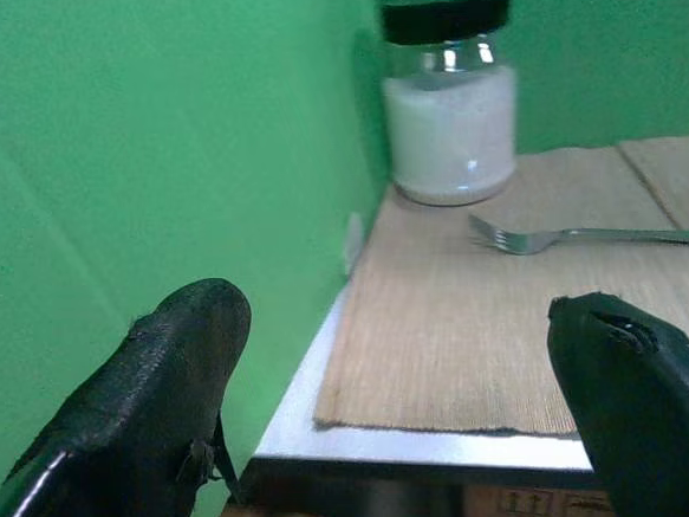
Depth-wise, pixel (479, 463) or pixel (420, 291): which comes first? pixel (479, 463)
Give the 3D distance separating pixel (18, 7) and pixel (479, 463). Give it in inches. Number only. 9.8
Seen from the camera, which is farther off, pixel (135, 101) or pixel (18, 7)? pixel (135, 101)
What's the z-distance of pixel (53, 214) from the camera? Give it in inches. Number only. 6.2
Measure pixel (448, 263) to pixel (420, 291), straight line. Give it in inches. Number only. 1.5
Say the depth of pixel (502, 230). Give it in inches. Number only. 14.6
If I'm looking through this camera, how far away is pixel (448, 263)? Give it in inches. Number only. 13.7
